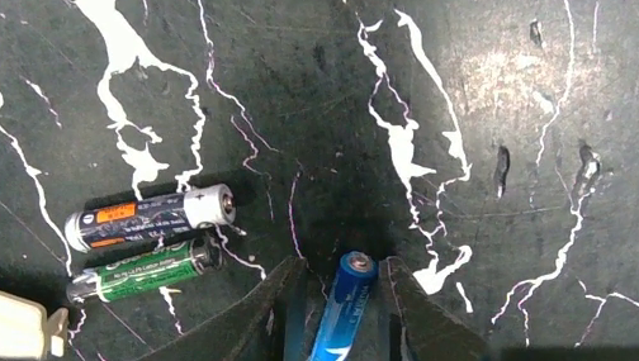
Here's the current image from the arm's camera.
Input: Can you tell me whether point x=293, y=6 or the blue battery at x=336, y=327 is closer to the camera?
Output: point x=293, y=6
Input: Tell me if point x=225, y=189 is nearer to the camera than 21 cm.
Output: Yes
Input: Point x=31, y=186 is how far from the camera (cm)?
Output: 14.8
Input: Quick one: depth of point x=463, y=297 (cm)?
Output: 15.2
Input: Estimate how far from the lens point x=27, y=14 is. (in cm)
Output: 12.8
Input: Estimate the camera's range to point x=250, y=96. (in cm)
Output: 13.2
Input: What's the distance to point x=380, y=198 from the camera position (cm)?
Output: 14.0
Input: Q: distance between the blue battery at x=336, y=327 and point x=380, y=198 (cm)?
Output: 3.8
